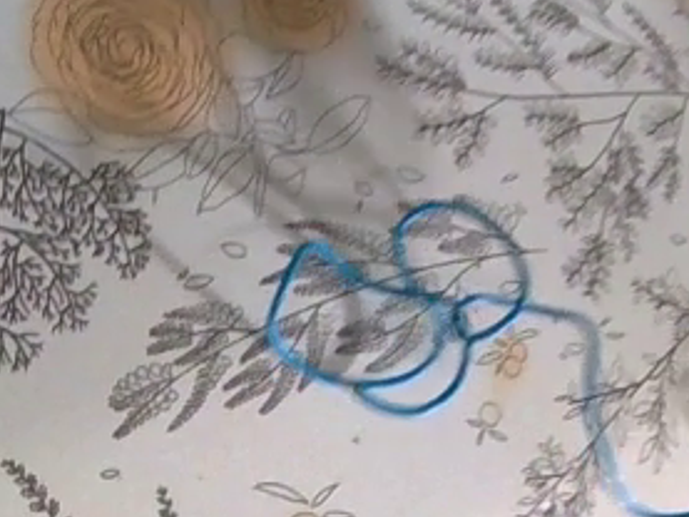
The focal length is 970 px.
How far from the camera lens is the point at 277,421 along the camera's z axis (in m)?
0.200

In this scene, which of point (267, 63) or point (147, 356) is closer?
point (147, 356)

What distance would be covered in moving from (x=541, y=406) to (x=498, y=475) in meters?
0.020

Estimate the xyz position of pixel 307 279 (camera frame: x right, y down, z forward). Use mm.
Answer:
(-8, 4, 208)

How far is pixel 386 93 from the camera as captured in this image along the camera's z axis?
22.5cm

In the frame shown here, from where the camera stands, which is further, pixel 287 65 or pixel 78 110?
pixel 287 65

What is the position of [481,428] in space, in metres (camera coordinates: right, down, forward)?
(0.031, 0.038, 0.223)

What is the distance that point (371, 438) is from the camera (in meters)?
0.210

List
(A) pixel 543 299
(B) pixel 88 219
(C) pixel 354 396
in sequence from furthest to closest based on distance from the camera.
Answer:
(A) pixel 543 299 > (C) pixel 354 396 > (B) pixel 88 219

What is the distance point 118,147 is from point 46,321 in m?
0.037

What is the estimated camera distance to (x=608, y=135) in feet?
0.844

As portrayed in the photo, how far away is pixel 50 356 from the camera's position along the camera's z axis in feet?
0.596

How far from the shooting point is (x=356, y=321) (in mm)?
212

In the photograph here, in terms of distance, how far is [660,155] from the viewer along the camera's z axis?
10.45 inches

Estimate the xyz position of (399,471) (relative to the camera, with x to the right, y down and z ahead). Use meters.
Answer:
(0.012, 0.045, 0.211)

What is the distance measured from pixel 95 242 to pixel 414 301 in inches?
2.83

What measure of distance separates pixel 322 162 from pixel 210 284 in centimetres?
3.8

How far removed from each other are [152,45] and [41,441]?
0.081 m

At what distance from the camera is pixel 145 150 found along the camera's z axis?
196 mm

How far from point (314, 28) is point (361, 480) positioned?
0.328 ft

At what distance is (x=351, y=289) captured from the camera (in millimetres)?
213

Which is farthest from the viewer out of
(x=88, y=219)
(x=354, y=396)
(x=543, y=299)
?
(x=543, y=299)

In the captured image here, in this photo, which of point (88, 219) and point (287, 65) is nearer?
point (88, 219)
